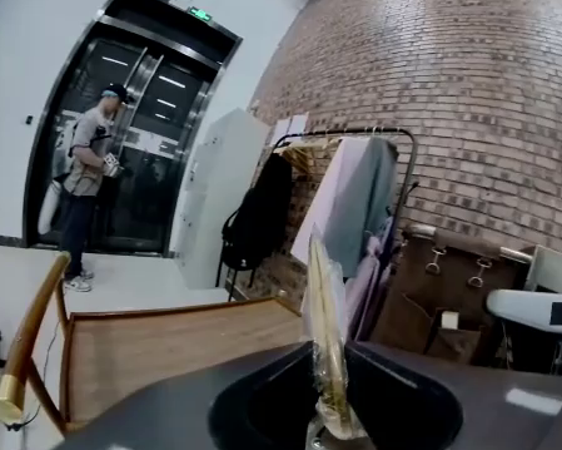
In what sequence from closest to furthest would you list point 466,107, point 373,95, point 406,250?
point 406,250, point 466,107, point 373,95

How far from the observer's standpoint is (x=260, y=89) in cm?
254.7

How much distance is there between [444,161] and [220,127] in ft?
6.735

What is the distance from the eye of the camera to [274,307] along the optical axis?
0.647 metres

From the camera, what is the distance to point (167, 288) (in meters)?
1.767

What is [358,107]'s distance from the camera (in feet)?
3.957

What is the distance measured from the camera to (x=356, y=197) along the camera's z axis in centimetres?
58.1

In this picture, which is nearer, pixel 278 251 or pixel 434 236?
pixel 434 236

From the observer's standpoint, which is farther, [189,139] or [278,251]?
[189,139]

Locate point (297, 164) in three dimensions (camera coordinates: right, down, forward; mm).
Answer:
(102, -412, 1287)

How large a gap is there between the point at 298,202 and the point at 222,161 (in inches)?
34.90

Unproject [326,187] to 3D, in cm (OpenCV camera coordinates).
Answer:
(16.0, -14.0, 67.9)

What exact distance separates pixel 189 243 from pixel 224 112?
1.877m

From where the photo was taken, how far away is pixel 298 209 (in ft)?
4.751

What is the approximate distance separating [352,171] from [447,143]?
2.172 feet

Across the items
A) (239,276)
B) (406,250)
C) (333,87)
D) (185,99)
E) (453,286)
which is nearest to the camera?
(453,286)

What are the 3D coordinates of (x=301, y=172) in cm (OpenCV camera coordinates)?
(14.5, -40.8, 145.8)

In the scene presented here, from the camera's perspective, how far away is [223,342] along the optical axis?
0.408 m

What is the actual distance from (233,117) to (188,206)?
1.098 m

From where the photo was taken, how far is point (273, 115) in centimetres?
206.0

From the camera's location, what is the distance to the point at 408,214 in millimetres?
829

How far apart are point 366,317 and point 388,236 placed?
13.46 inches

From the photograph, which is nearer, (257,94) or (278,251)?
(278,251)
